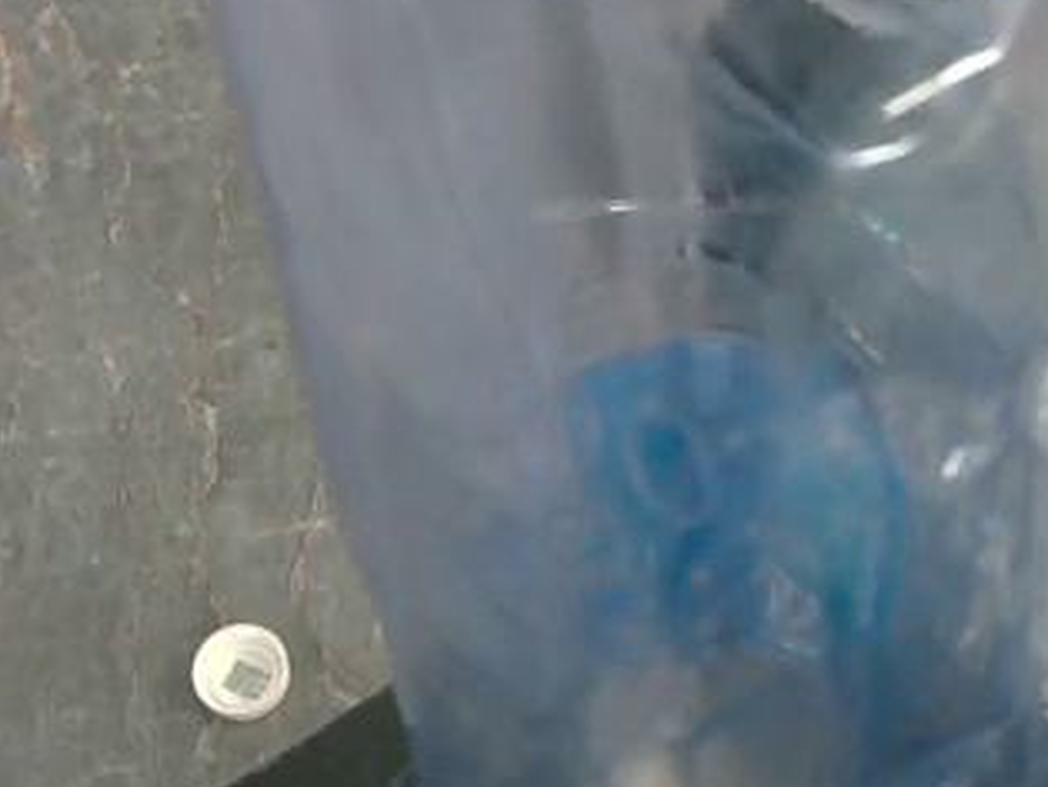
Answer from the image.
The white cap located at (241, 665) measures 3 centimetres across.
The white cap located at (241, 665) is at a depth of 44 centimetres.
